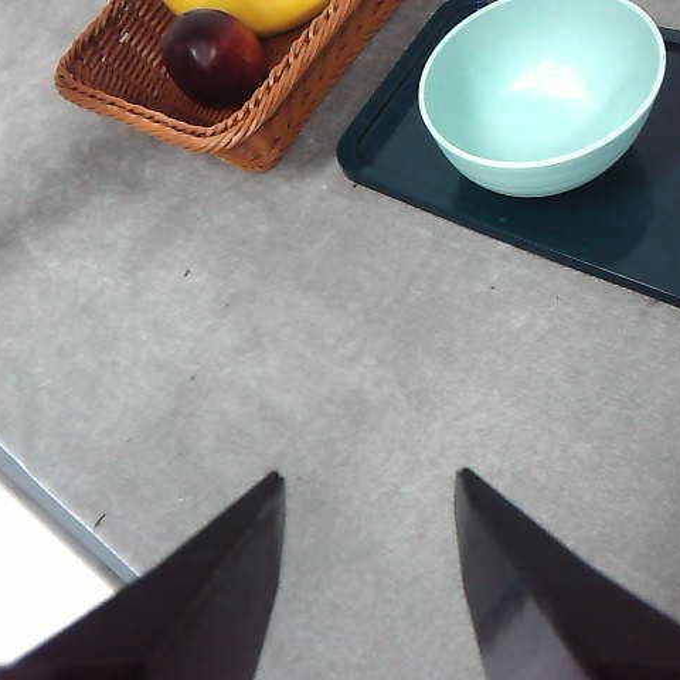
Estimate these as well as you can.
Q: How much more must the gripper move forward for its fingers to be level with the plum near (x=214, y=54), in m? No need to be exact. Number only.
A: 0.35
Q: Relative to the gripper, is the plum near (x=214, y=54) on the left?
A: Yes
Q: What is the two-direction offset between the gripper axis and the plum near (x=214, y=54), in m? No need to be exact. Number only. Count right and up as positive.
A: (-0.10, 0.09)
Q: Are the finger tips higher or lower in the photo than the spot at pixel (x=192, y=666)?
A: Higher
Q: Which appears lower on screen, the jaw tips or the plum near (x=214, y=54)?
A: The jaw tips
